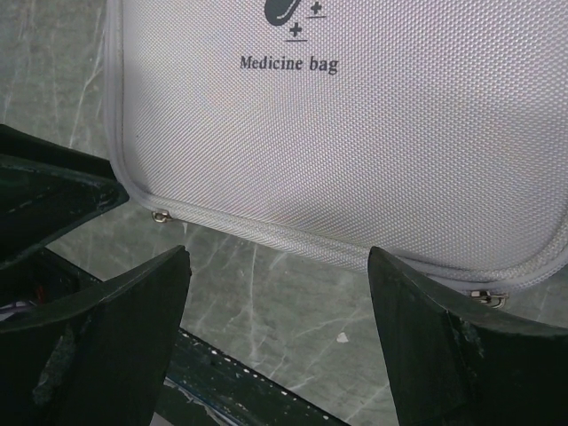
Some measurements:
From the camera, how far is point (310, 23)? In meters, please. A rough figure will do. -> Approximately 0.15 meters
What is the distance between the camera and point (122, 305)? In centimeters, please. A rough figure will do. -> Approximately 9 centimeters
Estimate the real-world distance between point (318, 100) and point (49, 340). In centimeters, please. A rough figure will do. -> Approximately 13 centimeters
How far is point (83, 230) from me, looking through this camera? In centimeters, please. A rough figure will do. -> Approximately 41 centimeters
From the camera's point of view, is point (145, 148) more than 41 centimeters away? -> Nope
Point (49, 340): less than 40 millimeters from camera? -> Nope
